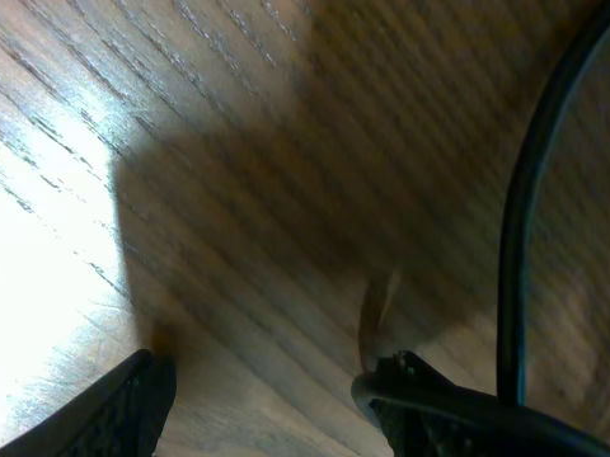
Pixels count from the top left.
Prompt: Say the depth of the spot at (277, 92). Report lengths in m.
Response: About 0.075m

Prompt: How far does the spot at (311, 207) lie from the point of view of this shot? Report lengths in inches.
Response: About 3.4in

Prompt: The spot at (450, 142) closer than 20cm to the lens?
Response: Yes

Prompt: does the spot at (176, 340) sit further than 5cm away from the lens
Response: Yes

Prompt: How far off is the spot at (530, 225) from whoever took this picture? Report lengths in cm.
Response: About 9.4cm

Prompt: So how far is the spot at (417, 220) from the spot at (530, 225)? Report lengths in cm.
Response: About 2.6cm

